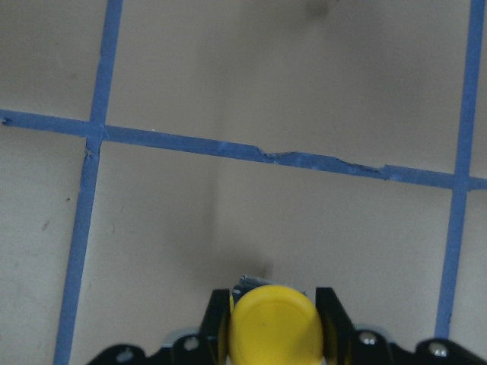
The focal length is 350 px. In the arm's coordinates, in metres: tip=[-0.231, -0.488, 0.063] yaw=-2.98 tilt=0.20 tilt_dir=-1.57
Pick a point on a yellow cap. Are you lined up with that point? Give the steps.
Yellow cap: pixel (276, 330)
Going straight down, the gripper lands at: (271, 309)
Offset right in the picture ≈ 0.001 m
Offset up in the picture ≈ -0.003 m
Picture right, in the arm's axes = (cos(yaw), sin(yaw)) = (cos(-2.98), sin(-2.98)) = (-0.987, -0.161)
Picture up, in the arm's axes = (-sin(yaw), cos(yaw)) = (0.161, -0.987)
Move = offset right × picture right + offset up × picture up = 0.001 × (-0.987, -0.161) + (-0.003) × (0.161, -0.987) = (-0.001, 0.003) m
New position = tip + move = (-0.231, -0.488) + (-0.001, 0.003) = (-0.232, -0.485) m
Length of the move = √((-0.001)² + 0.003²) = 0.003 m
Lined up (within 0.02 m)? 0.003 < 0.02, so yes
